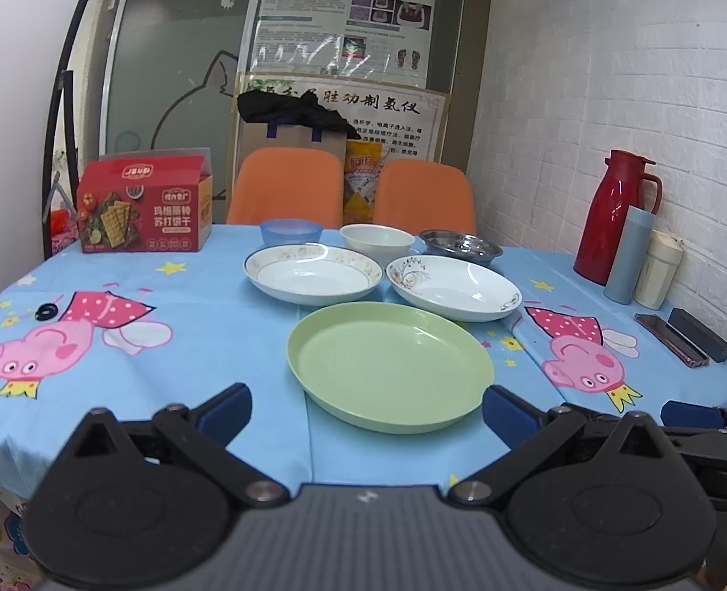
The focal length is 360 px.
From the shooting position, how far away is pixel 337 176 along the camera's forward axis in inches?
41.70

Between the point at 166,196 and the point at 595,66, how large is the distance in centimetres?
108.7

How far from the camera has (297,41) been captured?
1235 millimetres

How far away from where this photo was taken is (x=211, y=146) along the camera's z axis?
1.41 m

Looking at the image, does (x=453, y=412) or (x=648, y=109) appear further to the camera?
(x=648, y=109)

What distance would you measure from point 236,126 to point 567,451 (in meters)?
1.56

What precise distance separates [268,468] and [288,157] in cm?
102.9

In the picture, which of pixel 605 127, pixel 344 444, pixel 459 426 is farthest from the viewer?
pixel 605 127

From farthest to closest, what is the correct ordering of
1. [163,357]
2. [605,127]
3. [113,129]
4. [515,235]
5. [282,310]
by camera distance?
[113,129] → [515,235] → [605,127] → [282,310] → [163,357]

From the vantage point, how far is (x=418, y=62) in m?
1.33

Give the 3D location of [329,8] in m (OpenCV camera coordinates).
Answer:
(-0.159, -1.261, 1.174)

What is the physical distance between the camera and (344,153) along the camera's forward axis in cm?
132.3

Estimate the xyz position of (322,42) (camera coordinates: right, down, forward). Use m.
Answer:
(-0.184, -1.103, 1.252)

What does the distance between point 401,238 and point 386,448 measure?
396mm

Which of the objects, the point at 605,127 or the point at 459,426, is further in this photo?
the point at 605,127

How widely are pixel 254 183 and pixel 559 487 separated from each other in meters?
1.13

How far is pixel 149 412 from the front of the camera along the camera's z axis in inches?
8.20

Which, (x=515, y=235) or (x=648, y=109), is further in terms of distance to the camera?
(x=515, y=235)

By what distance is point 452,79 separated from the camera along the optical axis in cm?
137.1

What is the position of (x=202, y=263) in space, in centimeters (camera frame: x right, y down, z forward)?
(-23.5, -4.7, 47.9)

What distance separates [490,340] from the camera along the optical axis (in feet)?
1.23

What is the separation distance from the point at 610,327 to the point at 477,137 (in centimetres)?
128.0

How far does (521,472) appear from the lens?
64 millimetres
